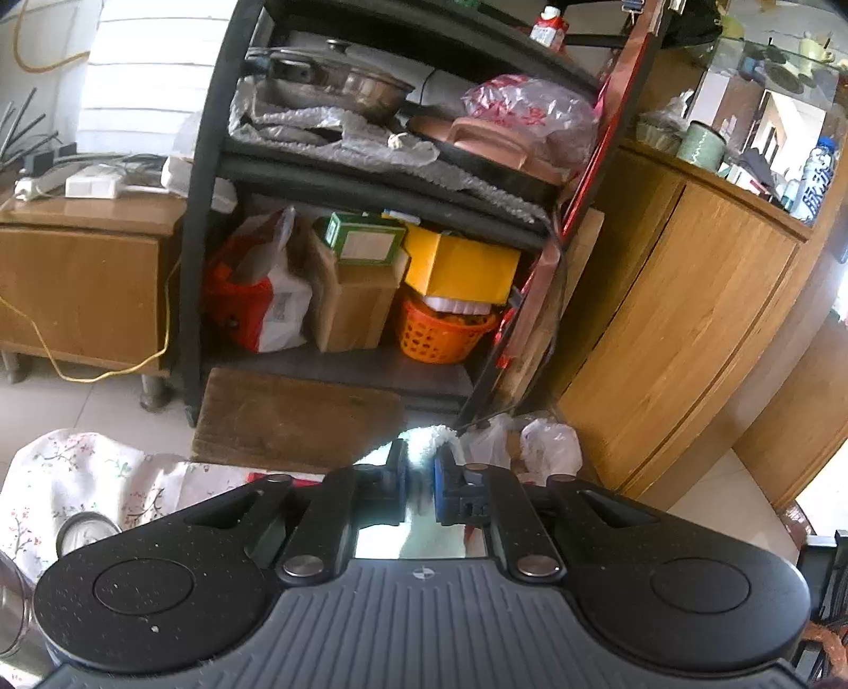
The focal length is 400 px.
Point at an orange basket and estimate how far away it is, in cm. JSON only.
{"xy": [443, 332], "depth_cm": 79.9}
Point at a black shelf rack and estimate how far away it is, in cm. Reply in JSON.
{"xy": [212, 175], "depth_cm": 41.9}
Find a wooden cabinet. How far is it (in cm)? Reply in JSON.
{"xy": [684, 329], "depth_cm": 61.5}
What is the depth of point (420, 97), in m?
0.75
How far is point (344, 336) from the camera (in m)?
0.76
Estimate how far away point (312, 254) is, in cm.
69.1
